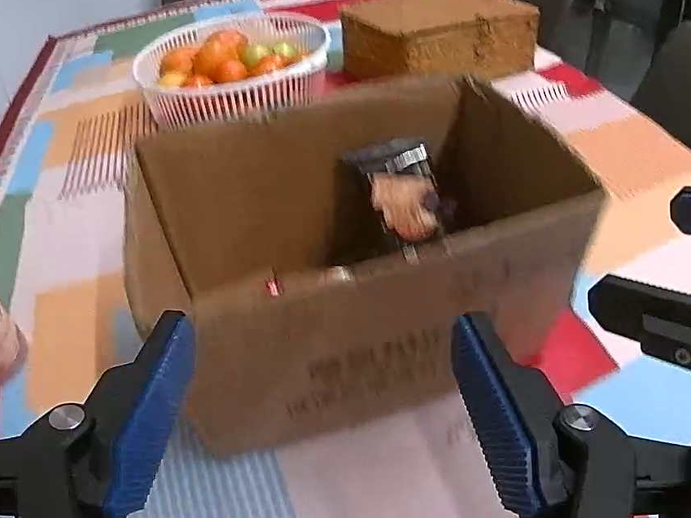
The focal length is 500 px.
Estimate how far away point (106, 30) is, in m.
1.014
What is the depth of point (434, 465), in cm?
26.5
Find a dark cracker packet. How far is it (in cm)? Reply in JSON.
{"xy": [399, 200], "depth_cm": 33.0}
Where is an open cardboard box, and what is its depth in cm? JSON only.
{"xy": [370, 354], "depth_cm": 23.4}
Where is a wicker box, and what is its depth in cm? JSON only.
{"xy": [440, 36], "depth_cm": 57.3}
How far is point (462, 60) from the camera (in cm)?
60.8
